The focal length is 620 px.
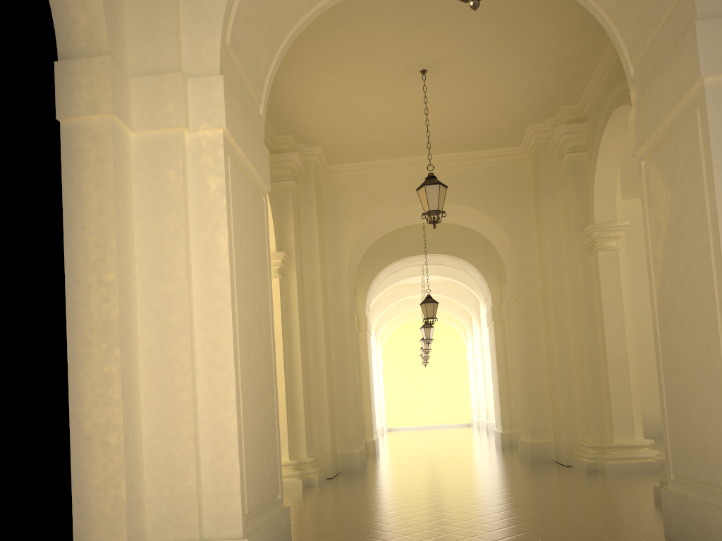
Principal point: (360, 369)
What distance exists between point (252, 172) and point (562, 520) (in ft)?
15.7

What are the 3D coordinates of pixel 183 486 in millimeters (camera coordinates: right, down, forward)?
(-1317, 874, 4587)

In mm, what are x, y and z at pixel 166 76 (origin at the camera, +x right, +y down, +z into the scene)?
(-1500, -2253, 4752)

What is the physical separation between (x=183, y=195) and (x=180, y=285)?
696 millimetres

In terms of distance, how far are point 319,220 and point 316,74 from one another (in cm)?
350

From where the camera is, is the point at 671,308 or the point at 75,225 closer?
the point at 75,225

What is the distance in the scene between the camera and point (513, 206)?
1306 centimetres

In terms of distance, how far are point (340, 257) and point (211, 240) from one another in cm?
871

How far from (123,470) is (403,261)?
1464 centimetres

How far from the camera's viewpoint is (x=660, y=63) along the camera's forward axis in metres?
5.22

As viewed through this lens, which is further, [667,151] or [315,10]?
[315,10]

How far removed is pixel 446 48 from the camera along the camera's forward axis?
30.2 ft

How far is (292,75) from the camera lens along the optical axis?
9642mm

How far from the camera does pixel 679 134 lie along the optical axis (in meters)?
4.95

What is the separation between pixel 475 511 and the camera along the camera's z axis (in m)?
7.48

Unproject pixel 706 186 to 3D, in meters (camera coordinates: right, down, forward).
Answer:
(2.57, -1.36, 4.60)

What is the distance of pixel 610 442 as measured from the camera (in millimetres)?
10668

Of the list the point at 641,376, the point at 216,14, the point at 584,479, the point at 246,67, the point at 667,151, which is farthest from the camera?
the point at 641,376

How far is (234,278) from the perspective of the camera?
4.90 meters

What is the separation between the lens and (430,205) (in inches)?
374

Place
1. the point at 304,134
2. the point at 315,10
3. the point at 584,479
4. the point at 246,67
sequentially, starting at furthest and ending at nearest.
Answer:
the point at 304,134 > the point at 584,479 > the point at 315,10 > the point at 246,67

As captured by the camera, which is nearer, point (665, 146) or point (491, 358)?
point (665, 146)

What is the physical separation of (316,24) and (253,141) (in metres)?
3.84
